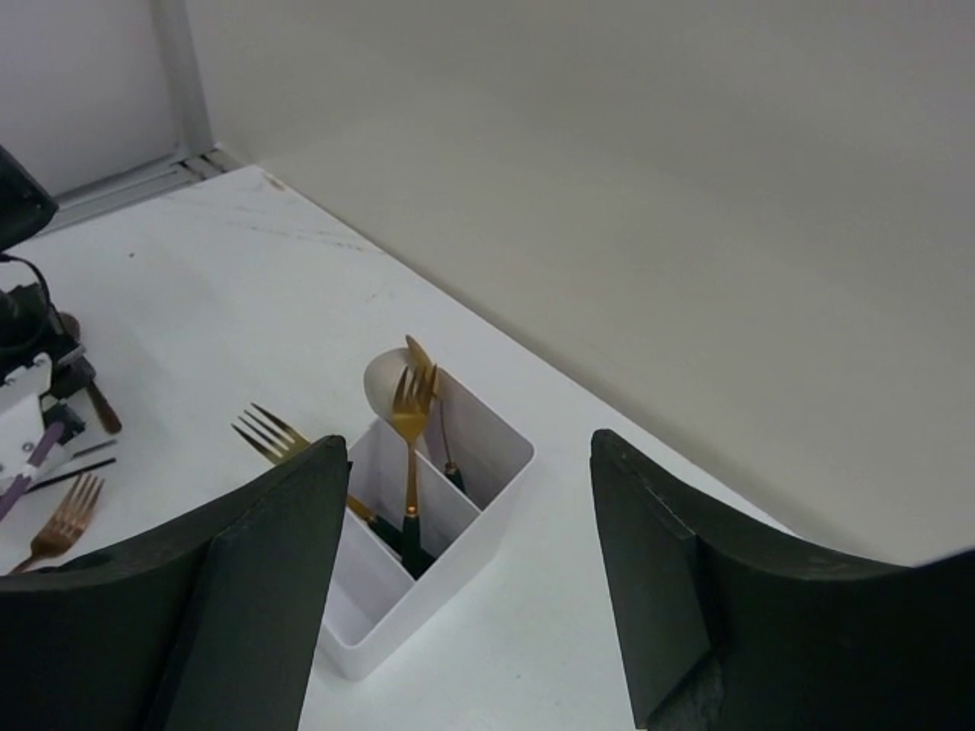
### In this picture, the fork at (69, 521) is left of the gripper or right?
left

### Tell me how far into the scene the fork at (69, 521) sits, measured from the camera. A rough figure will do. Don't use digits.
seventeen inches

